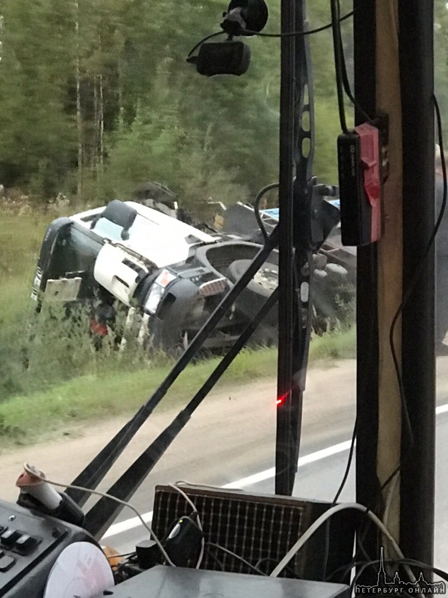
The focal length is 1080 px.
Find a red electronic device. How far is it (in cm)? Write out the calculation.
Location: (360, 185)
Edge pixels: (360, 125), (360, 245)
Apparent size = 245 - 125 = 120 px
Physical size ≈ 15.2 cm
Depth = focal length × physical size / apparent size = 1080 × 15.2 / 120 = 136.8 cm
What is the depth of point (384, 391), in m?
1.468
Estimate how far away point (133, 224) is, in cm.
168.2
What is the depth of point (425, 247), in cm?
140.6
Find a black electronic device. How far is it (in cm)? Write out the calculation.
Location: (259, 530)
Edge pixels: (154, 506), (351, 551)
Apparent size = √((351 - 154)² + (551 - 506)²) = 202 px
Physical size ≈ 27.1 cm
Depth = focal length × physical size / apparent size = 1080 × 27.1 / 202 = 144.9 cm
